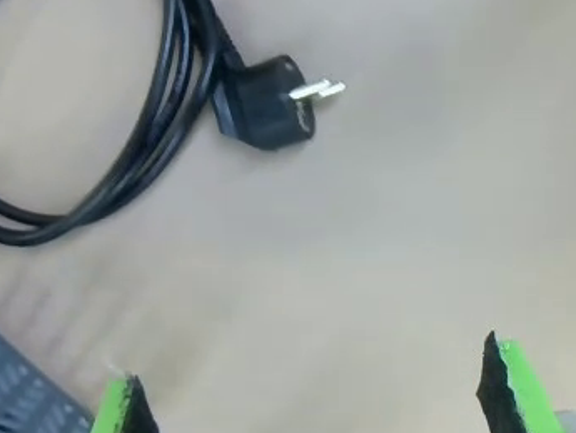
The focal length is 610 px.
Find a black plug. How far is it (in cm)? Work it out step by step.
Position in the image: (264, 101)
Endpoints: (222, 78), (315, 125)
Size in the image = √((315 - 222)² + (125 - 78)²) = 104 px
Actual size ≈ 4.4 cm
Distance from the camera = focal length · actual size / size in the image = 610 · 4.4 / 104 = 25.8 cm
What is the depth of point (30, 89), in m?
0.263
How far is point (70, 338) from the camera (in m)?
0.287
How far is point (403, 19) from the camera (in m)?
0.262
